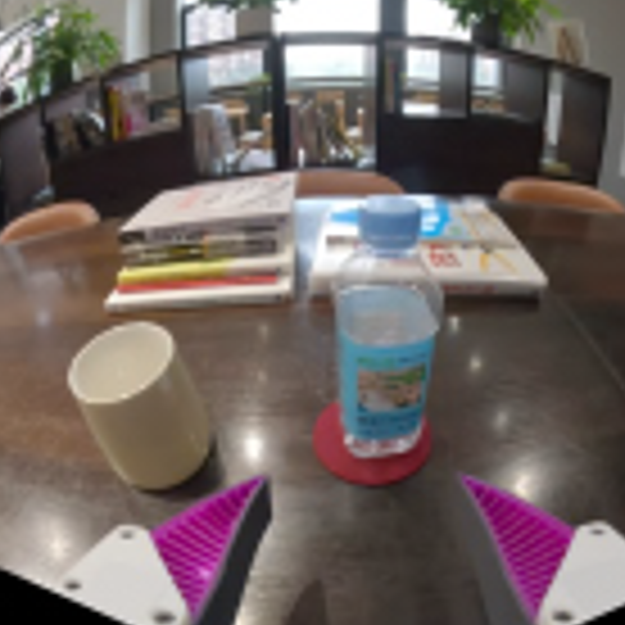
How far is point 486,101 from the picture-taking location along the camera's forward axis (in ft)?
15.186

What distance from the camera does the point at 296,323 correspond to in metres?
0.413

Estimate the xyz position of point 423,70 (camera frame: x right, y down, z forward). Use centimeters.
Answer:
(148.6, -350.0, 474.1)

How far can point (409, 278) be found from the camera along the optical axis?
0.634 ft

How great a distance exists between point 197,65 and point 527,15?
1.485 meters

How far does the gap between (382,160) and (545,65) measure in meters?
0.888

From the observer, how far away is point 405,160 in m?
1.470

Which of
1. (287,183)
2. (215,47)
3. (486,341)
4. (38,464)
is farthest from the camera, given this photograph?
(215,47)

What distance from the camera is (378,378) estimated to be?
21.8 cm

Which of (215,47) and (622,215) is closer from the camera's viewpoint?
(622,215)

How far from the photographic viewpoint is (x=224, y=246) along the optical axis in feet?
1.547

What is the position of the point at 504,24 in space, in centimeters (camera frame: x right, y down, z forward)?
(80.4, -130.0, 124.0)

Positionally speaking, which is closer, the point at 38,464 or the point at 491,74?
the point at 38,464

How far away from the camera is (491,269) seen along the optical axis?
17.17 inches

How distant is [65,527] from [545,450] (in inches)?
14.65

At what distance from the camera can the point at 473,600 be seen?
0.553 ft

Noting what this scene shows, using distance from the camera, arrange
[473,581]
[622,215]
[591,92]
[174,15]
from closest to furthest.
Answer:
[473,581]
[622,215]
[591,92]
[174,15]

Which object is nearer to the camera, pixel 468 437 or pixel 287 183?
pixel 468 437

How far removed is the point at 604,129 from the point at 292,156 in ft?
4.862

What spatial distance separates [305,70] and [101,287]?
17.010 feet

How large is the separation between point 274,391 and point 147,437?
129mm

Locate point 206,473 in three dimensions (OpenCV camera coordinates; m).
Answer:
(-0.080, 0.115, 0.265)

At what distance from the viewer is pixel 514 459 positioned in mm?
250
